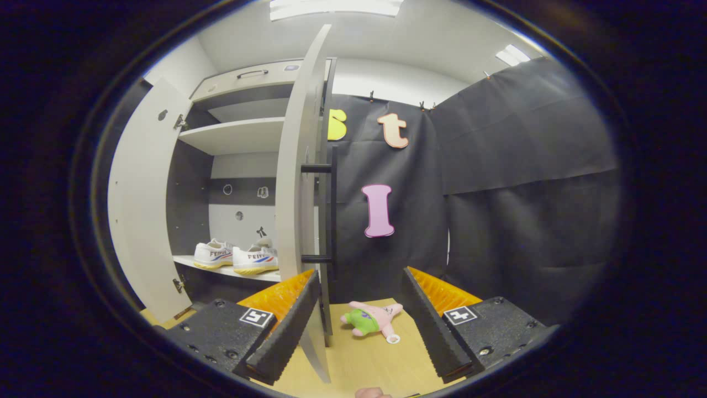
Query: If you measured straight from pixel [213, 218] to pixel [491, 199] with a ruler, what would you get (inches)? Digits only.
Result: 53.3
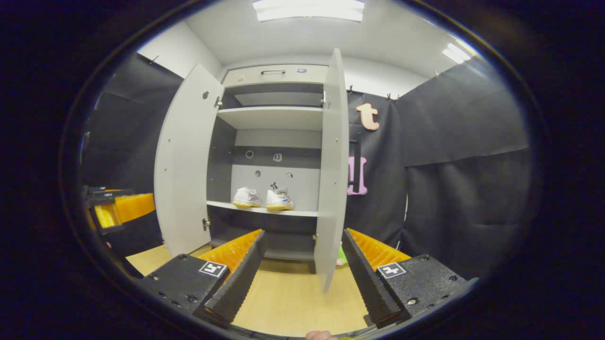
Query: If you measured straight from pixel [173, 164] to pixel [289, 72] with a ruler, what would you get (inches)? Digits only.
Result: 26.1
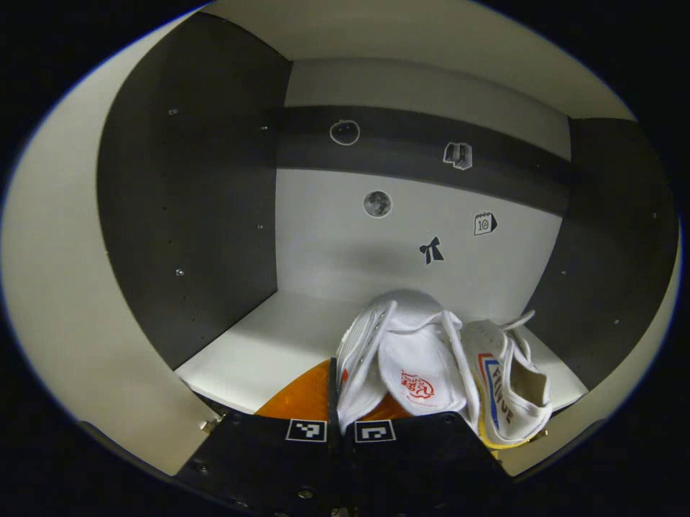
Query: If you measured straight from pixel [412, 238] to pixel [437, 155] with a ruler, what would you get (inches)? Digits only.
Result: 5.6
